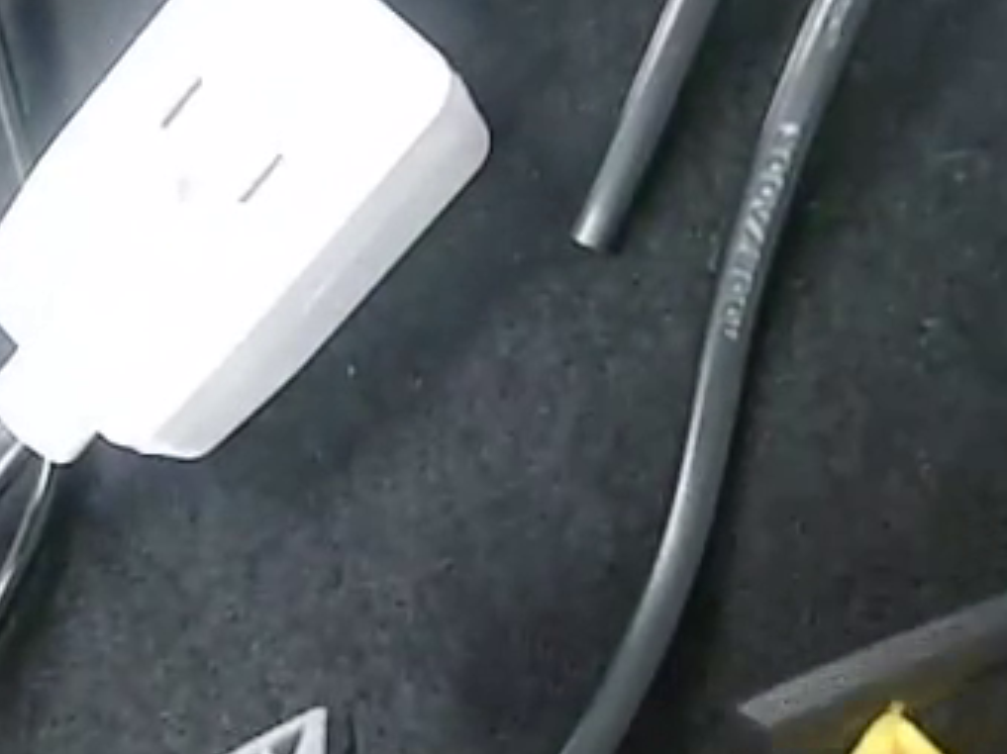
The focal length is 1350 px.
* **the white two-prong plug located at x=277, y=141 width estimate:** 3.4 cm
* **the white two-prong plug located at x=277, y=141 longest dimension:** 5.6 cm
